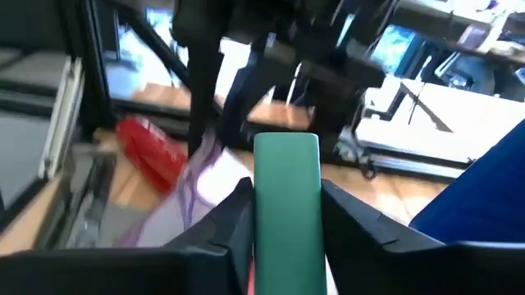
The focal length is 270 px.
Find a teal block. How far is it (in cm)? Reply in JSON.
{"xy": [286, 206], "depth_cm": 9.3}
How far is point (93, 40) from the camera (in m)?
0.332
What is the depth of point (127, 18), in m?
0.316
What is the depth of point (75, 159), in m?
0.349
